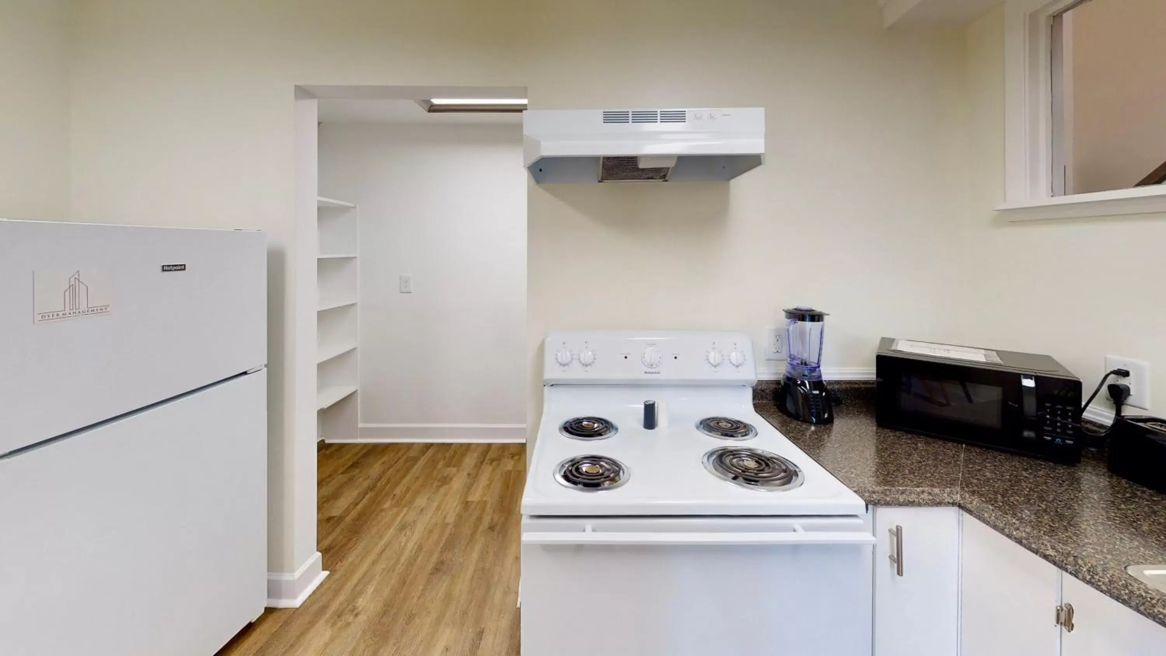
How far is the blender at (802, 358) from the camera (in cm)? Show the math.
Opposite edges: (805, 307), (805, 422)
Actual span: about 38.5 cm
Apparent span = 422 - 307 = 115 px
Focal length: about 480 px
Depth = focal length * actual span / apparent span = 480 * 38.5 / 115 = 160.7 cm
